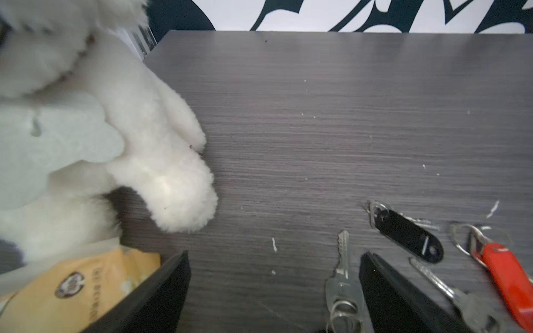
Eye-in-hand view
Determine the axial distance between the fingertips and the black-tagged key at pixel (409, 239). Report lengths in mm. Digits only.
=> 39
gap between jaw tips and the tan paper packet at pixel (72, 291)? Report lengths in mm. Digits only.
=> 99
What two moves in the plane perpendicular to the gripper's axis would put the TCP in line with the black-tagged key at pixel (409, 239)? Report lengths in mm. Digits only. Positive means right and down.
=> [106, 26]
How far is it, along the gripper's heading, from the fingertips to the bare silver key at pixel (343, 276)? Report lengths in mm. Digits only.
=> 20
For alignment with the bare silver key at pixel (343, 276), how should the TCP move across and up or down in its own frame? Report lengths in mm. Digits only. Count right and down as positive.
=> [51, 38]
